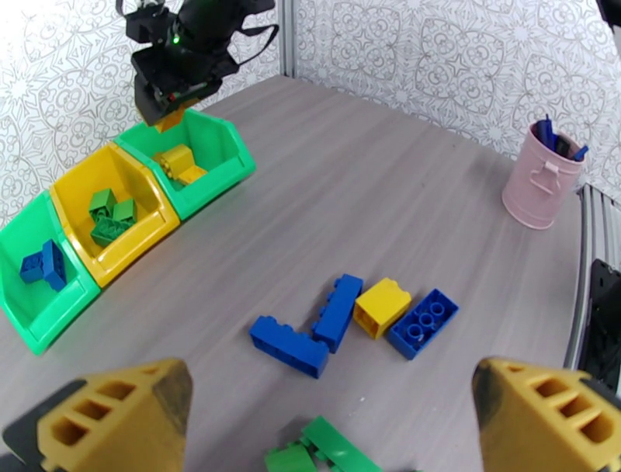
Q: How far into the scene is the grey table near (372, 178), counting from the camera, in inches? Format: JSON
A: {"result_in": 16.9}
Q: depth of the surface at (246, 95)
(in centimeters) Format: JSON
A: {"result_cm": 63.1}
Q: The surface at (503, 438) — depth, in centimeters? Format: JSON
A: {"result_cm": 6.5}
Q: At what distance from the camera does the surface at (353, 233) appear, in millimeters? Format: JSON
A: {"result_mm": 363}
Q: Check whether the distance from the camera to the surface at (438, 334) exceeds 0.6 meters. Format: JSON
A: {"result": false}
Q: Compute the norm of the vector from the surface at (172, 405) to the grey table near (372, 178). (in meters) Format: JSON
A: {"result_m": 0.387}
